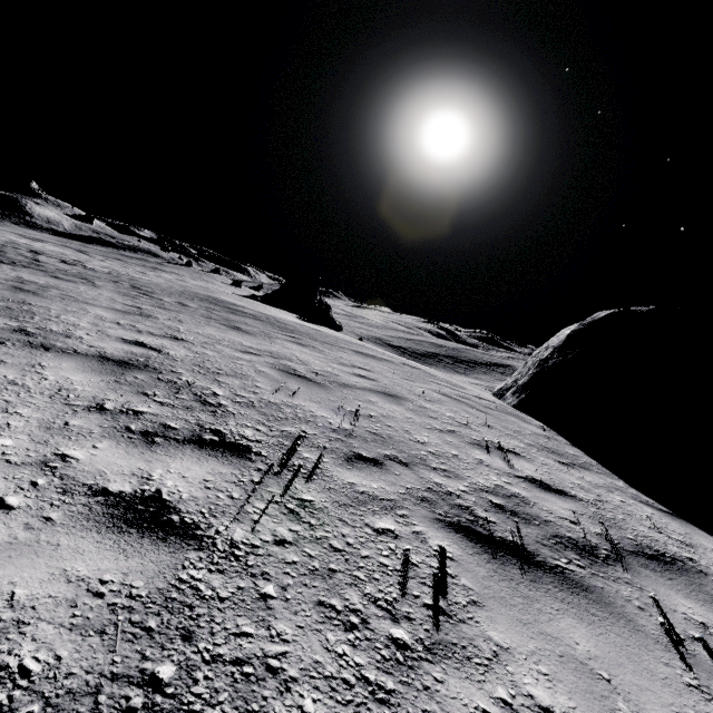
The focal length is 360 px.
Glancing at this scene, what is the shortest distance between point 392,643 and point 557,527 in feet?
7.92

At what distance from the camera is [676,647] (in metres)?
2.10

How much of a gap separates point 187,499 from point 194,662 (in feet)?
3.28

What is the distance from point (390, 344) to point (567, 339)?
185ft

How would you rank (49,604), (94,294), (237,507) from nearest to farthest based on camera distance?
(49,604) → (237,507) → (94,294)

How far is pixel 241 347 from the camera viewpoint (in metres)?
7.23

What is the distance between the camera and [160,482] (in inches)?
87.0

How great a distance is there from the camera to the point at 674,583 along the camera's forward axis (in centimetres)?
289

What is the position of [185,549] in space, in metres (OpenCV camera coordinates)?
(-0.84, 0.94, 1.74)

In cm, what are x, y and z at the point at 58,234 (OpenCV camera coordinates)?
(-5151, -2109, 6162)

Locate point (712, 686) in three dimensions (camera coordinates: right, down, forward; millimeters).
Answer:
(1872, 1737, 1875)

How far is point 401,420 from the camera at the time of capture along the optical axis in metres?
5.18

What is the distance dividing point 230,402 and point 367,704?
3158mm

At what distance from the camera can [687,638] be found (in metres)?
2.22

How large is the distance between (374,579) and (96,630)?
4.06ft

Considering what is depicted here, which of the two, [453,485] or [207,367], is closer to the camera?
[453,485]

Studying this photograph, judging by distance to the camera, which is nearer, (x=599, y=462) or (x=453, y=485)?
(x=453, y=485)

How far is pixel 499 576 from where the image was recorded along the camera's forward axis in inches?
90.0

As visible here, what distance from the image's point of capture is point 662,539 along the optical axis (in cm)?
369

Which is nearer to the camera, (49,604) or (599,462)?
(49,604)

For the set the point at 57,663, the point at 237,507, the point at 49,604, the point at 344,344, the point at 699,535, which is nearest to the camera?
the point at 57,663

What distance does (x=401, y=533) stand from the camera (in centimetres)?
245

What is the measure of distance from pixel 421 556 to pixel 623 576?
5.86 feet
